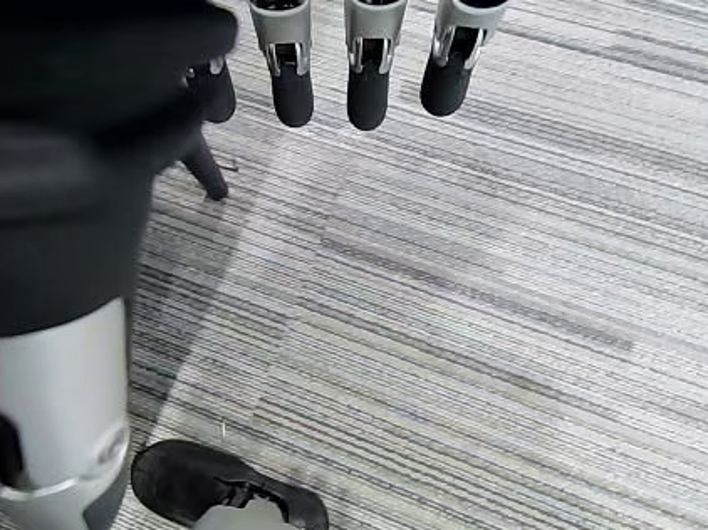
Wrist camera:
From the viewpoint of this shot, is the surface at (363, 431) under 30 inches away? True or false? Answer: True
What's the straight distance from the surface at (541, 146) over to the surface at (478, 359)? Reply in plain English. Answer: The surface at (541, 146) and the surface at (478, 359) sit about 10.2 inches from each other.
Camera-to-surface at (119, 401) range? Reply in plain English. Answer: The surface at (119, 401) is at a depth of 3.2 inches.
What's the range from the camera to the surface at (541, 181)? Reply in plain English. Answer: The range from the camera to the surface at (541, 181) is 24.2 inches.
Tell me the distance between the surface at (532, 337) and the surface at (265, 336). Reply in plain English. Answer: distance from the surface at (532, 337) to the surface at (265, 336) is roughly 11.1 inches
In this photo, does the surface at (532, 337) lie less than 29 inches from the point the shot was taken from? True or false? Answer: True
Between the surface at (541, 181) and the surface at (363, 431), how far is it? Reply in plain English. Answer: The direct distance between the surface at (363, 431) and the surface at (541, 181) works out to 13.4 inches.
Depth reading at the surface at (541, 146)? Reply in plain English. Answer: The depth of the surface at (541, 146) is 24.7 inches.
